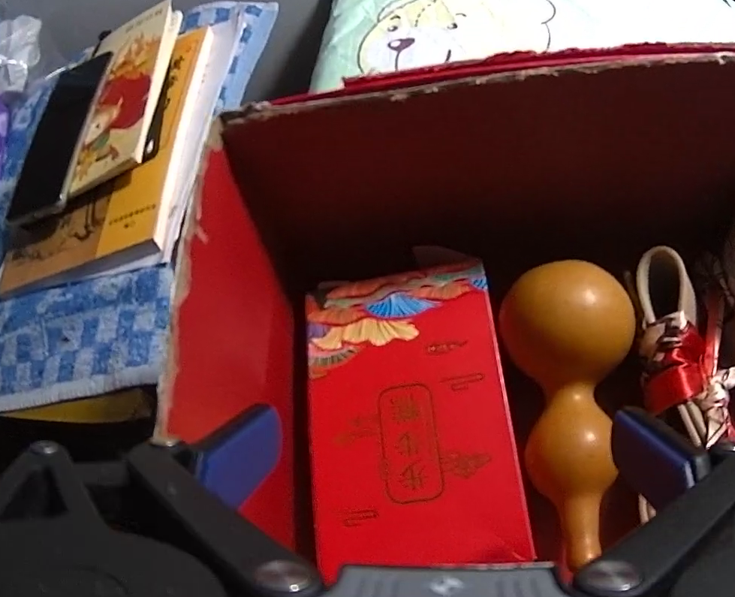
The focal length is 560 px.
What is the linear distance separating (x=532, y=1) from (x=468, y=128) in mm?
280

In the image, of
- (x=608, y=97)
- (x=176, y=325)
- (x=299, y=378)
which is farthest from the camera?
(x=299, y=378)

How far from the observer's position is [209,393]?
0.171 m

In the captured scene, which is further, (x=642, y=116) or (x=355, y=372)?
(x=355, y=372)

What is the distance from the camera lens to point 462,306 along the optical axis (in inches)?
8.97

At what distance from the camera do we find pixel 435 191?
0.740ft

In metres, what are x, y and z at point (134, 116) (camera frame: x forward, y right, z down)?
(0.389, -0.184, -0.136)

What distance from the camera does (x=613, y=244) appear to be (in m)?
0.254

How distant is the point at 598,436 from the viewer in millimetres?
200

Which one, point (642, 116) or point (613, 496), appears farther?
point (613, 496)

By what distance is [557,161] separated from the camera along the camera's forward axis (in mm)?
208

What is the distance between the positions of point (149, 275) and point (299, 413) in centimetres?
17.3

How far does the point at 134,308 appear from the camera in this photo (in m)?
0.351

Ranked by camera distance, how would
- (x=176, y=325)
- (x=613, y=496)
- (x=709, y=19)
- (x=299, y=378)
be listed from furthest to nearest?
1. (x=709, y=19)
2. (x=299, y=378)
3. (x=613, y=496)
4. (x=176, y=325)

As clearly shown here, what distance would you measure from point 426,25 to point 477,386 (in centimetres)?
31.1

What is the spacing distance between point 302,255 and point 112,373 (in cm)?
16.9

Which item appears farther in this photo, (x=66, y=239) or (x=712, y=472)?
(x=66, y=239)

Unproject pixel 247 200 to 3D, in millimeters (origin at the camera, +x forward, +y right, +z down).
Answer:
(217, -48, -39)

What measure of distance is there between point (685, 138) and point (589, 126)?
0.045m

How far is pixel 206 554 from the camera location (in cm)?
7.0

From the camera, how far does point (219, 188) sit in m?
0.194

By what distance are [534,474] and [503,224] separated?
11.0cm

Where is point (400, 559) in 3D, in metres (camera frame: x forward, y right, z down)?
(0.187, 0.009, 0.095)
